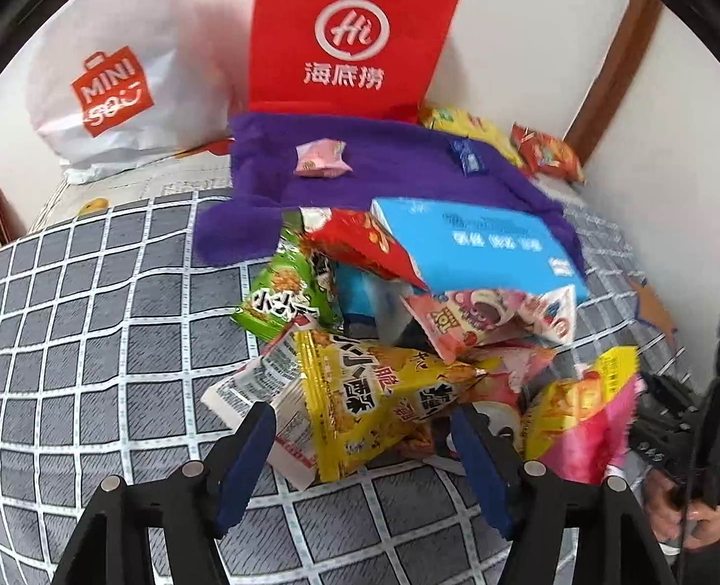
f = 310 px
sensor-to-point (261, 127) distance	11 inches
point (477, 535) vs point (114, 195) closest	point (477, 535)
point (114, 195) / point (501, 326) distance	15 inches
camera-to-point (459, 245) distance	7 inches
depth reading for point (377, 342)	7 inches
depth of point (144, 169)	11 inches
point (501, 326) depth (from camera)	5 inches
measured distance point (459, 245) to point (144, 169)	14 inches
